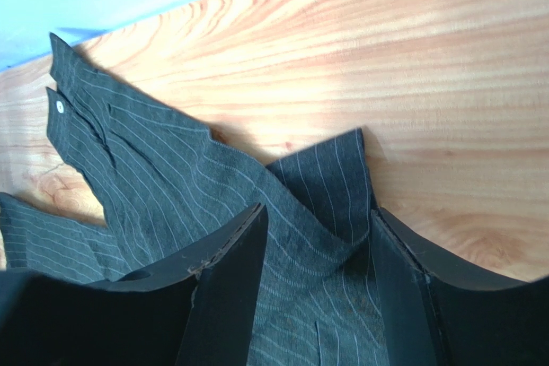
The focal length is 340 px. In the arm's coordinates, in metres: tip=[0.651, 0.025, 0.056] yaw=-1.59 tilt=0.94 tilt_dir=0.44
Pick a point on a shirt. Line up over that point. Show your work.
Shirt: at (326, 183)
Spot straight below the gripper: (343, 205)
Error right in the picture ≈ -0.010 m
Error up in the picture ≈ 0.011 m
Picture right, in the arm's axes = (cos(yaw), sin(yaw)) = (cos(-1.59), sin(-1.59)) = (-0.019, -1.000)
Picture up, in the arm's axes = (-sin(yaw), cos(yaw)) = (1.000, -0.019)
Move = error right * picture right + error up * picture up = -0.010 * (-0.019, -1.000) + 0.011 * (1.000, -0.019) = (0.011, 0.010) m
Goal = tip + move = (0.651, 0.025) + (0.011, 0.010) = (0.662, 0.035) m
Length of the move = sqrt(0.011^2 + 0.010^2) = 0.015 m
Lined up already (within 0.02 m)? 0.015 < 0.02, so yes
